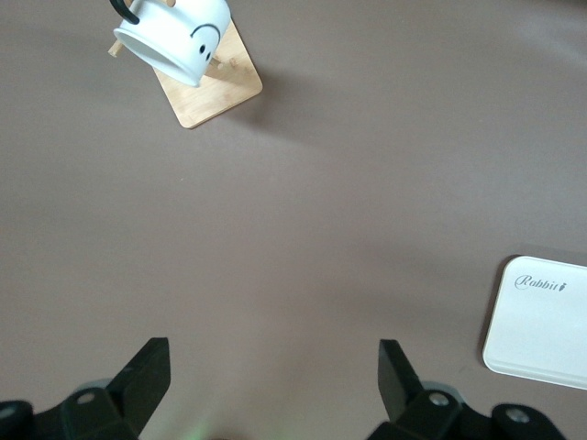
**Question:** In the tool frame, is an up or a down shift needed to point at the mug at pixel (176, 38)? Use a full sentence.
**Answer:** To aim directly at the mug at pixel (176, 38), the end effector must shift, in its own frame, up.

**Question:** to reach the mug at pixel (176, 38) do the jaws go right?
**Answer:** No.

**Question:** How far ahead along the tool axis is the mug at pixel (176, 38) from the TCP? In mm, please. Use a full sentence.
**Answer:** Depth-wise, along the approach, the mug at pixel (176, 38) lies in front of the fingers by 190 millimetres.

